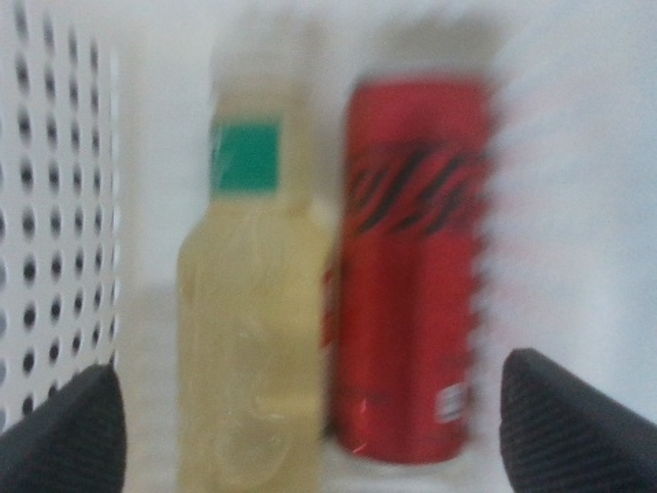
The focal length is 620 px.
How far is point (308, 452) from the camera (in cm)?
22.4
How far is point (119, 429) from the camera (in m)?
0.12
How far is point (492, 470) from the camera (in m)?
0.28
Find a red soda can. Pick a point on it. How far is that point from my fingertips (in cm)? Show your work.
Where the fingertips would meet: at (319, 407), depth ≈ 11.9 cm
Red soda can: at (408, 275), depth ≈ 22.3 cm
Ahead = object depth - fingertip depth = 22.3 - 11.9 = 10.4 cm
Right of the fingertips ≈ 3.6 cm
Down from the fingertips ≈ -2.0 cm
Straight-line distance = sqrt(ahead^2 + right^2 + down^2) = sqrt(10.4^2 + 3.6^2 + (-2.0)^2) = 11.2 cm
